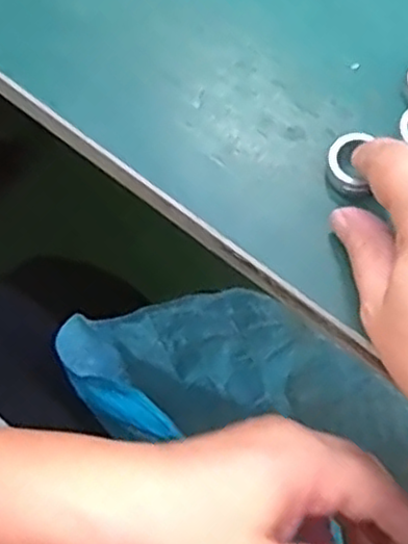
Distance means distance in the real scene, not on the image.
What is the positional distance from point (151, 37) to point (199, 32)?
2.4 cm

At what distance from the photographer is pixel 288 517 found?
0.26m

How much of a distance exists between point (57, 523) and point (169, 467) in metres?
0.04

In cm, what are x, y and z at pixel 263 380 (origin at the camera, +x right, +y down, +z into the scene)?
(4.0, 7.0, 47.5)

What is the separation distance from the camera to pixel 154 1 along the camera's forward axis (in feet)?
1.19

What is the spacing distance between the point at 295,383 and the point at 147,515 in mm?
245

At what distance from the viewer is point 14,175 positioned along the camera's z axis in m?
1.13

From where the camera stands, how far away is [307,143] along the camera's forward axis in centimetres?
31.7

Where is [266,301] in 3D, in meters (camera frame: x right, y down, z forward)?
(0.037, 0.017, 0.421)

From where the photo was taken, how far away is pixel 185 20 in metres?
0.36

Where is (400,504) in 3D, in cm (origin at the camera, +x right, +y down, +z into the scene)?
(7.7, 9.1, 28.4)

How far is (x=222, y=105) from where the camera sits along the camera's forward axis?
33.5 centimetres

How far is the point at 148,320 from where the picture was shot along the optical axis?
0.44 meters

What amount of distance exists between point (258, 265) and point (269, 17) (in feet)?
0.44

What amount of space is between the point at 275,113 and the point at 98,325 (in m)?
0.18

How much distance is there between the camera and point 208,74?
1.128ft

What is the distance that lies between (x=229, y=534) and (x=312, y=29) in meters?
0.23

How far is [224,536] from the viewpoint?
249mm
